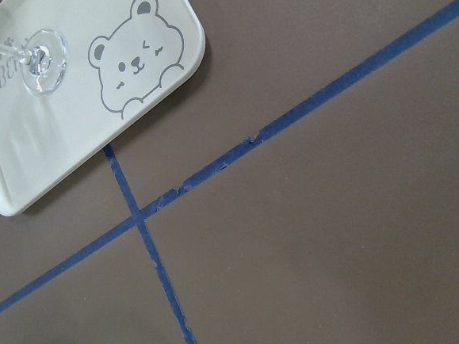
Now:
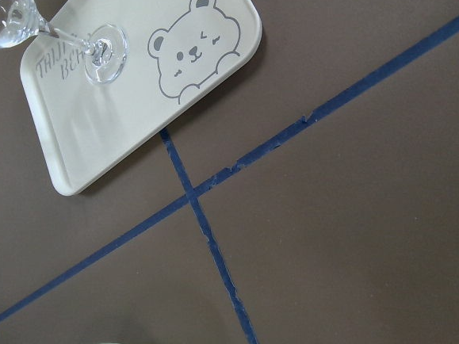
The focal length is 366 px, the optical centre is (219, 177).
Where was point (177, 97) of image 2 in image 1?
[121, 112]
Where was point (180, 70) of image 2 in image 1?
[122, 83]
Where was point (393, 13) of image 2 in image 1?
[340, 28]
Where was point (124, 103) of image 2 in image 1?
[65, 116]
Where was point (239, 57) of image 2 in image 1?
[182, 70]
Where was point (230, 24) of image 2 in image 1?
[173, 33]
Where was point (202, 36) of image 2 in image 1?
[144, 46]
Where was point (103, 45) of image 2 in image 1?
[40, 53]
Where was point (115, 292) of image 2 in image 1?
[62, 319]
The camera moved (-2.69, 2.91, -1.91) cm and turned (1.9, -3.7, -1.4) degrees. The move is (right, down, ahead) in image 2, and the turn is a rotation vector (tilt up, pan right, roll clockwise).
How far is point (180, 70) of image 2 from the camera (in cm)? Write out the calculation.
In image 1: (122, 83)
Lens distortion: small
With the camera's turn undone = (122, 83) rotated by (-1.9, 3.7, 1.4) degrees = (150, 95)
Shift in x = 150 - 180 = -30 px
Pixels from centre = 150 - 219 = -69 px
Depth = (focal length * move right - pixels from centre * move ahead) / shift = (366 * (-2.69) - (-69) * (-1.91)) / (-30) = (-984.54 - 131.79) / (-30) = -1116.33 / (-30) = 37.2 cm
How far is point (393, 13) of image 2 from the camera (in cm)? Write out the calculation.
In image 1: (340, 28)
Lens distortion: small
With the camera's turn undone = (340, 28) rotated by (-1.9, 3.7, 1.4) degrees = (369, 42)
Shift in y = 42 - 13 = 29 px
Pixels from centre = 42 - 177 = -135 px
Depth = (focal length * move down - pixels from centre * move ahead) / shift = (366 * 2.91 - (-135) * (-1.91)) / 29 = (1065.06 - 257.85) / 29 = 807.21 / 29 = 27.8 cm
